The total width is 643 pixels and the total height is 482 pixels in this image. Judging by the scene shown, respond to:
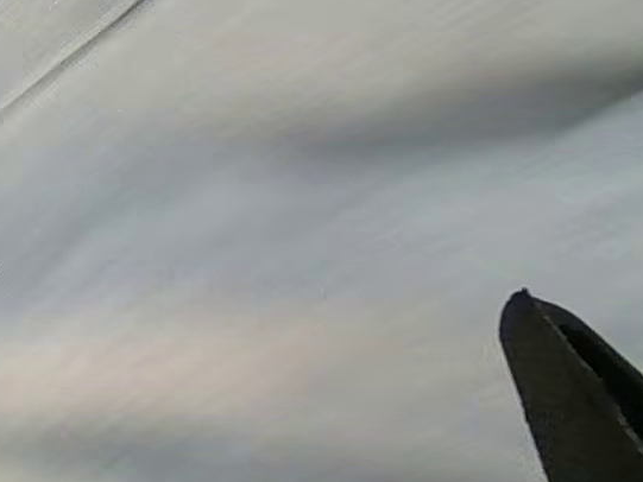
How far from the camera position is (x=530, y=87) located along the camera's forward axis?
194 millimetres

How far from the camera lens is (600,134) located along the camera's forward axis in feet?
0.66

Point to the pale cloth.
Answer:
[316,154]

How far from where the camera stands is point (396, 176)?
0.20 meters

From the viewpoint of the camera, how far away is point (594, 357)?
0.326ft

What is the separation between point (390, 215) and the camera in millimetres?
209

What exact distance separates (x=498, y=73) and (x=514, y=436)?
99 mm

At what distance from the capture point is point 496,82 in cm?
19.4

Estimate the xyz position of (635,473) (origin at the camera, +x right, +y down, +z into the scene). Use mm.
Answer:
(32, 24, 85)

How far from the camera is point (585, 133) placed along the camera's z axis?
20.0cm

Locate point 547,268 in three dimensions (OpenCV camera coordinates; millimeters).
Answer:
(56, 8, 210)

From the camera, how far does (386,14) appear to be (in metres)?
0.19
